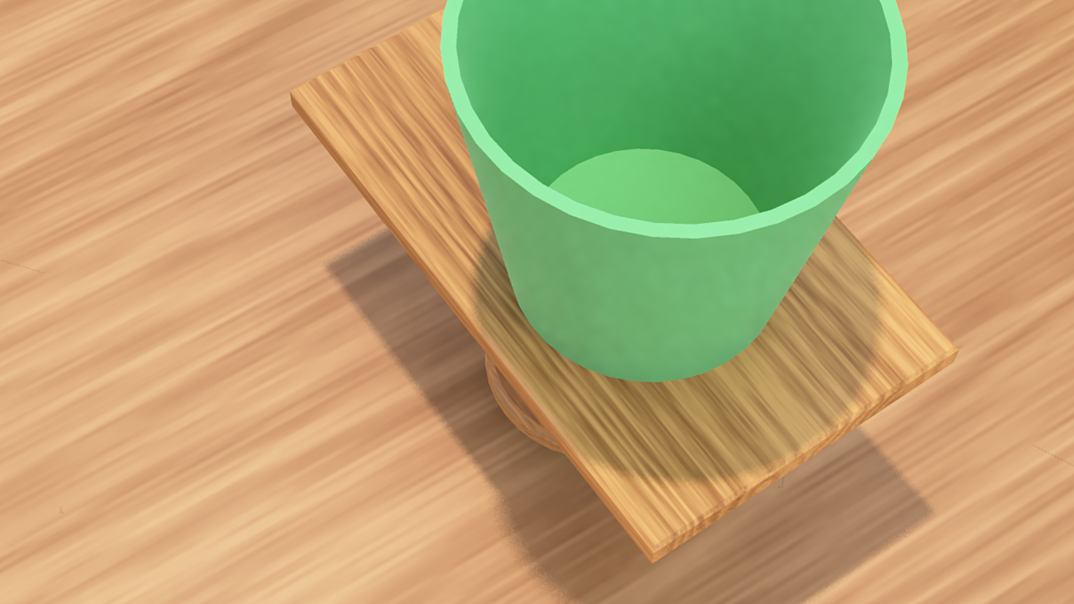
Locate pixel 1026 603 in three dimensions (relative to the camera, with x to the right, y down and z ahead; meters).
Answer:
(0.122, 0.075, 0.474)

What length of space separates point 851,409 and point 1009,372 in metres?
0.104

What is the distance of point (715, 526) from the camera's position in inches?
19.00

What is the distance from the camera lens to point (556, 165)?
44.0cm

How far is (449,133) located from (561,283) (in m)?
0.085

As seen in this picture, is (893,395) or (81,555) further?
(81,555)

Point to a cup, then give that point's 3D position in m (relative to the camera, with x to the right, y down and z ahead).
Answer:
[667,155], at (0.031, -0.034, 0.447)

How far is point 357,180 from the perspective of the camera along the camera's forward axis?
1.477 feet

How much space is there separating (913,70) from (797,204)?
22.3 centimetres

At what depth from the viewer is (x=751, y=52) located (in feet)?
1.362

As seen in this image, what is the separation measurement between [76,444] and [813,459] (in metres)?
0.190

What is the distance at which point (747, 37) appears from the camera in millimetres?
413

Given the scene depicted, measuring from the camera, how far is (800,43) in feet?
1.320

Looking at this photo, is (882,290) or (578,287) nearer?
(578,287)

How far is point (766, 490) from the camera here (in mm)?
488

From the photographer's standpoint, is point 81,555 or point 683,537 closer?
point 683,537

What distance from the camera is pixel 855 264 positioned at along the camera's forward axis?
0.438 m

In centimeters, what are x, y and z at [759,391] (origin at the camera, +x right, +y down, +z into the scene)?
(4.9, 2.0, 42.1)
